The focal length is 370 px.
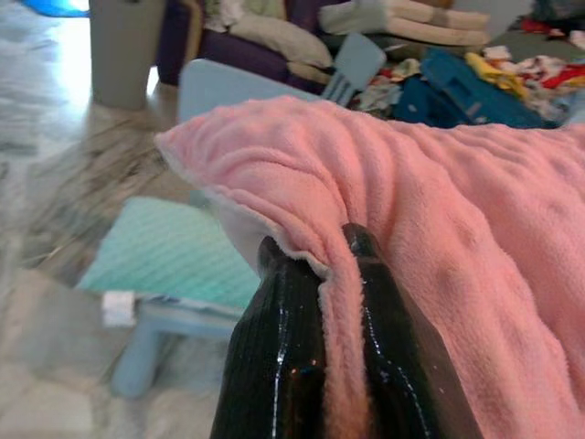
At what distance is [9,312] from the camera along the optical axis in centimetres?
88.4

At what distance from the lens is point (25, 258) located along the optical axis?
99.5 centimetres

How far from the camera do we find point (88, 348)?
88.6 centimetres

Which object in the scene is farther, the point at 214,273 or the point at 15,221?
the point at 15,221

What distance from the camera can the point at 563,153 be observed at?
0.16m

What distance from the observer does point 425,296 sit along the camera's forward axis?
9.1 cm

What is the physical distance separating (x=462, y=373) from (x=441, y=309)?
0.050 feet

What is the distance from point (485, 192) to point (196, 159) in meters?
0.11

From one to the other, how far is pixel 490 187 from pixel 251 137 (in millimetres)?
86

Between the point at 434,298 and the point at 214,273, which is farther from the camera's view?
the point at 214,273

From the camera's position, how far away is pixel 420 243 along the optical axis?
3.94 inches

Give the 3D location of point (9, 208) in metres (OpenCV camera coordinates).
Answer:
(-0.856, -0.035, 1.100)

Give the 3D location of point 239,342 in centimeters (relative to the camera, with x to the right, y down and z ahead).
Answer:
(-1.0, 2.0, 6.1)

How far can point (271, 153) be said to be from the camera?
0.368ft

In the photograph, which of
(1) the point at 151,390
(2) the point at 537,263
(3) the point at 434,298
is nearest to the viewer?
(3) the point at 434,298

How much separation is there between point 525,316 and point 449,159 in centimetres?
6.9

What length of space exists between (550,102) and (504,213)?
1.61 m

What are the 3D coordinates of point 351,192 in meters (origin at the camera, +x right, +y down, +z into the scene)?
(0.016, -0.008, 0.110)

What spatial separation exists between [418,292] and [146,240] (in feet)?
2.20

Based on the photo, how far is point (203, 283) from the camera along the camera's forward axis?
673 mm

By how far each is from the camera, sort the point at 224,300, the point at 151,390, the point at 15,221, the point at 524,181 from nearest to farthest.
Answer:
the point at 524,181 → the point at 224,300 → the point at 151,390 → the point at 15,221

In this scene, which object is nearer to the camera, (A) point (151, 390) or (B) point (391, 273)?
(B) point (391, 273)

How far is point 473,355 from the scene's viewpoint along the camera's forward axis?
0.263 feet
